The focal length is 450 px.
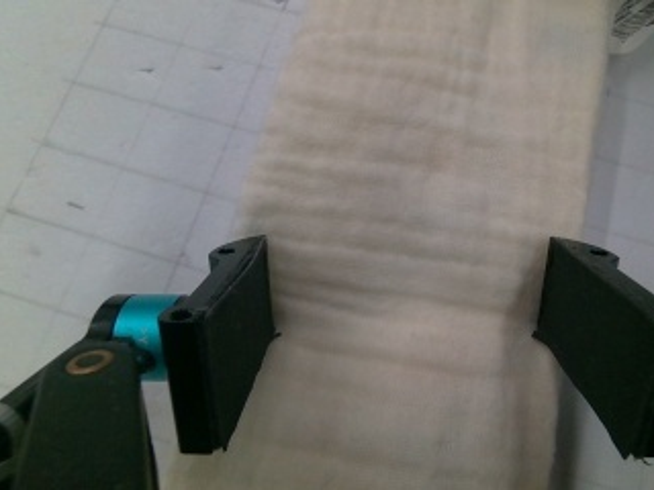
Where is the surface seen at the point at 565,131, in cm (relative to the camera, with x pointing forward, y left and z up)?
(9.4, -5.3, 2.5)

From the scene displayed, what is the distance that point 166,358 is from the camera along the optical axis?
66 millimetres

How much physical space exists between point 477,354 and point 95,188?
4.09 inches

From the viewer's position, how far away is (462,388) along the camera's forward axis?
86 mm

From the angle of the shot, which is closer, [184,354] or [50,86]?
[184,354]

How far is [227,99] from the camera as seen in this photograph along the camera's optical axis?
0.125 meters

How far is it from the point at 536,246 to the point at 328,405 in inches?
2.14

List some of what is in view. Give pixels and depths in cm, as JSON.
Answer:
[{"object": "folded cloth", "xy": [422, 254], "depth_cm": 9.1}]

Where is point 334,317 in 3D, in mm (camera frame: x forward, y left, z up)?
(93, -2, -15)

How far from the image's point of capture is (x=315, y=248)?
94 mm

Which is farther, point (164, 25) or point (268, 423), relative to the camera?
point (164, 25)

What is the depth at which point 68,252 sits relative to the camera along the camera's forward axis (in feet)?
0.387

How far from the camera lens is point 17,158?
4.93 inches

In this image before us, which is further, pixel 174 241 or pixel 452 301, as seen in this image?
pixel 174 241

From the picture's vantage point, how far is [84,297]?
0.115 metres

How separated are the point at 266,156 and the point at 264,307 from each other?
0.033m

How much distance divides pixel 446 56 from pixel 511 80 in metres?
0.016

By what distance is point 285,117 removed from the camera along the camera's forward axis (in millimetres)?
98
